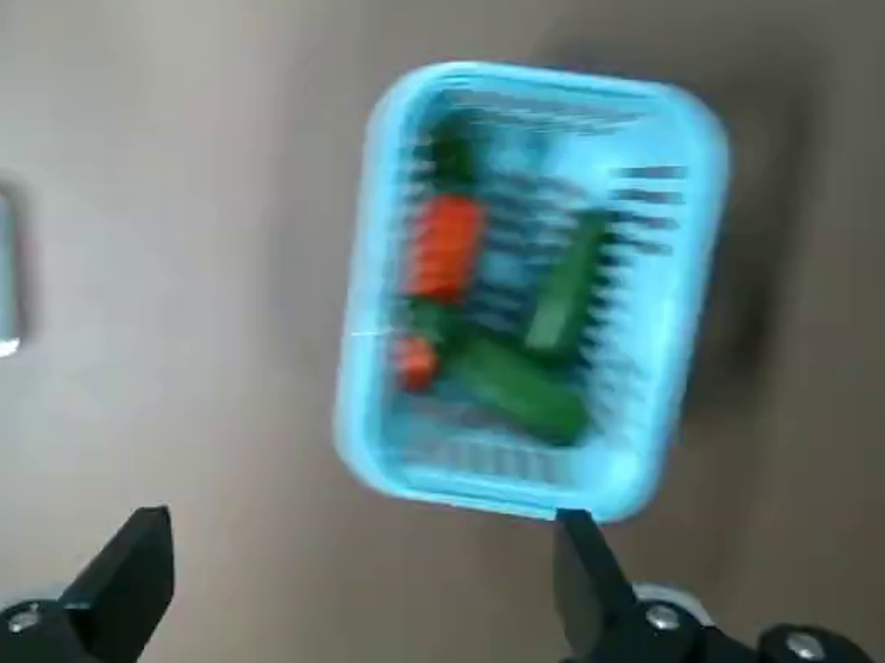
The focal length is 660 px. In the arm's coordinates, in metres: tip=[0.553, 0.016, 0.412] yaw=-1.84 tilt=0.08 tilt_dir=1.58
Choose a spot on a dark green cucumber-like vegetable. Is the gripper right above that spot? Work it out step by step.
Dark green cucumber-like vegetable: pixel (550, 338)
Going straight down, the gripper lands at: (429, 291)
Gap right in the picture ≈ 0.093 m
Gap up in the picture ≈ -0.037 m
Picture right, in the arm's axes = (cos(yaw), sin(yaw)) = (cos(-1.84), sin(-1.84)) = (-0.266, -0.964)
Picture up, in the arm's axes = (-sin(yaw), cos(yaw)) = (0.964, -0.266)
Move = gap right × picture right + gap up × picture up = 0.093 × (-0.266, -0.964) + (-0.037) × (0.964, -0.266) = (-0.060, -0.080) m
New position = tip + move = (0.553, 0.016) + (-0.060, -0.080) = (0.493, -0.064) m
Length of the move = √((-0.060)² + (-0.080)²) = 0.100 m
Lined up (within 0.02 m)? 0.100 ≥ 0.02, so no
